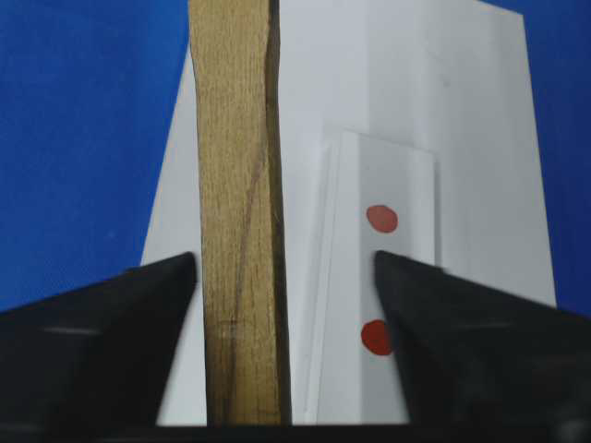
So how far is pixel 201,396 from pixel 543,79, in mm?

Around 301 millimetres.

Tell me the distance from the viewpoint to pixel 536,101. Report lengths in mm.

Around 386 millimetres.

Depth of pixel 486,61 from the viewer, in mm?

Around 386 millimetres.

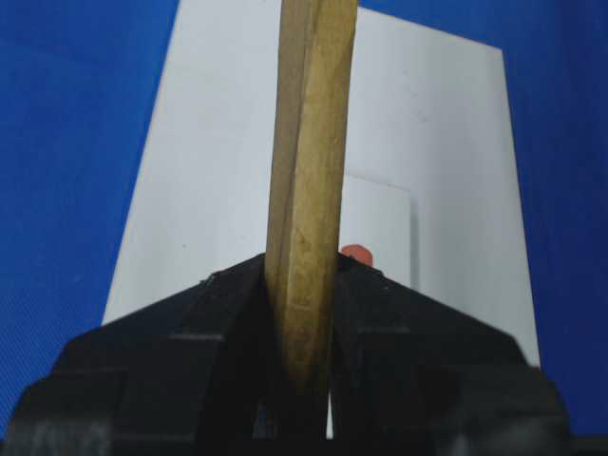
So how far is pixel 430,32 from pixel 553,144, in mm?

Around 110 millimetres.

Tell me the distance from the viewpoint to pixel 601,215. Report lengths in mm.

Around 387 millimetres.

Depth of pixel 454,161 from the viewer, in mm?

Around 367 millimetres.

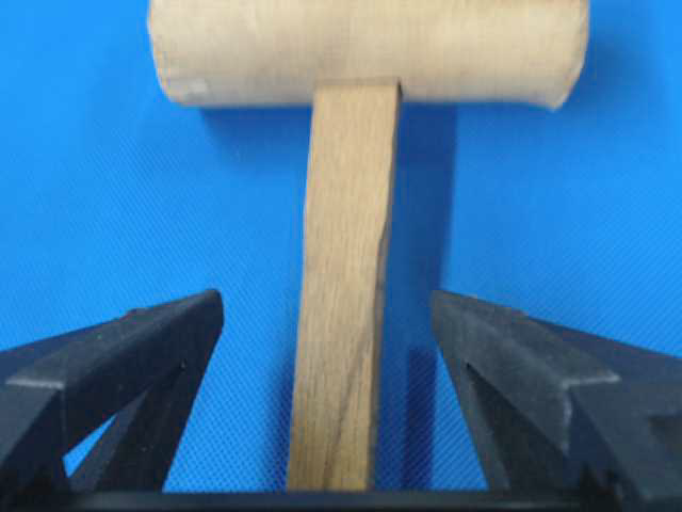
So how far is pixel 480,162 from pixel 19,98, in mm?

Around 149 millimetres.

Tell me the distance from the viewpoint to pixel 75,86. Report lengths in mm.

Around 223 millimetres.

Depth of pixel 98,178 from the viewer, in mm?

Around 205 millimetres.

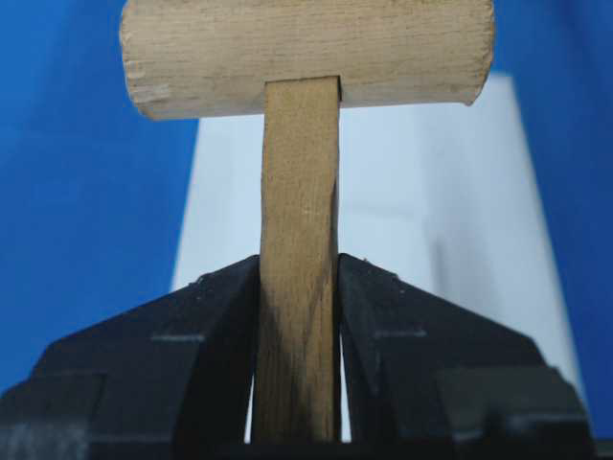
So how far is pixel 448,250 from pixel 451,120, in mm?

Around 111 millimetres.

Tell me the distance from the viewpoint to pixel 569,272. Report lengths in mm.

Around 377 millimetres.

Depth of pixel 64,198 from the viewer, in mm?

Around 353 millimetres.

